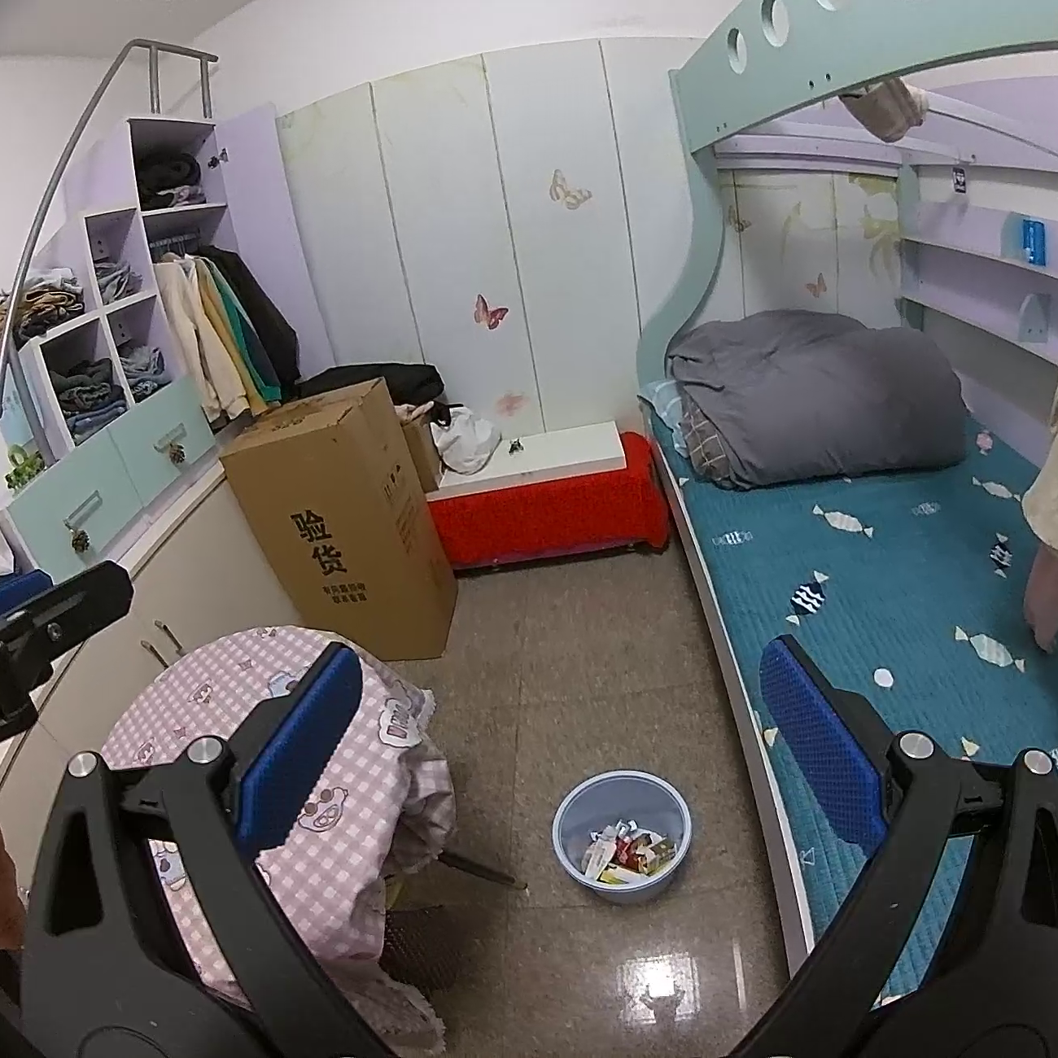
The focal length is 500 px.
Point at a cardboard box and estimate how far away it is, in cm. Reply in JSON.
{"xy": [420, 442], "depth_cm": 161.4}
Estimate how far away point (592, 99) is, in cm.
128.9
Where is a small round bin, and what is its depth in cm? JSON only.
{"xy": [605, 798], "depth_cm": 87.1}
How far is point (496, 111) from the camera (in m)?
1.310
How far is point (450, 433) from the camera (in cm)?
168.7
